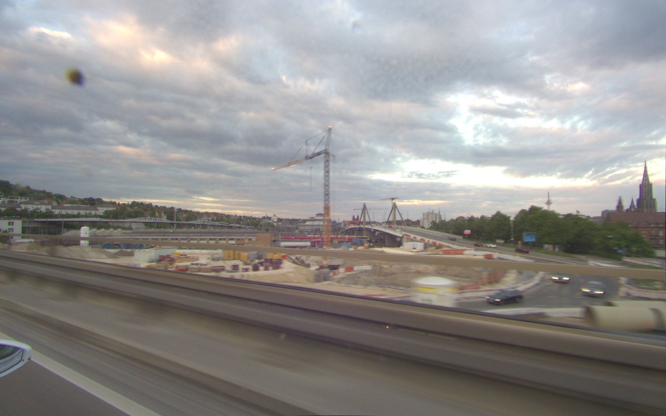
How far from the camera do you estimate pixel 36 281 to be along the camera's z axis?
21.7ft

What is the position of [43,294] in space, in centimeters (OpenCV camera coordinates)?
(-502, 133, 591)

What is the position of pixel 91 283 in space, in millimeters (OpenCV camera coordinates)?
(-3532, 965, 4968)

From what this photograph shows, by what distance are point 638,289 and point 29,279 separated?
5969 cm

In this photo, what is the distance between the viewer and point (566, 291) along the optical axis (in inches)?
1884

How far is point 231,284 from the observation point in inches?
2305

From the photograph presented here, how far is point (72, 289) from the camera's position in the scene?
18.6 feet

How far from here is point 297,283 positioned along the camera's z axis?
198ft

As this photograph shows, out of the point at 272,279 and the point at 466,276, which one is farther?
the point at 466,276

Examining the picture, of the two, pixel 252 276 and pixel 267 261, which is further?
pixel 267 261

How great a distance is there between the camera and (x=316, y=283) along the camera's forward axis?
6162cm

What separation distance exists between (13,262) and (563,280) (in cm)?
6325

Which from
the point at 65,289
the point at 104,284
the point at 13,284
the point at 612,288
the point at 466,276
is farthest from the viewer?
the point at 466,276

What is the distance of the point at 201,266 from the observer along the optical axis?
209 ft

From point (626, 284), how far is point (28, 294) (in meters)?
62.3

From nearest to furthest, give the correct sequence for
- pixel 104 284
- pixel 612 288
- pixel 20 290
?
1. pixel 104 284
2. pixel 20 290
3. pixel 612 288

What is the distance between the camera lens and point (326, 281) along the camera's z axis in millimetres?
63485

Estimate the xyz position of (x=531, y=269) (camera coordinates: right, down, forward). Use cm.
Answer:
(4010, 1076, 6888)

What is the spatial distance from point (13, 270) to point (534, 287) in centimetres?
5811

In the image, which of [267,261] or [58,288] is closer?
[58,288]

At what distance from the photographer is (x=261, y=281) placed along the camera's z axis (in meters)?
60.7

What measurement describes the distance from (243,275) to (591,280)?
58072mm

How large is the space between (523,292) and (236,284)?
44.1 m
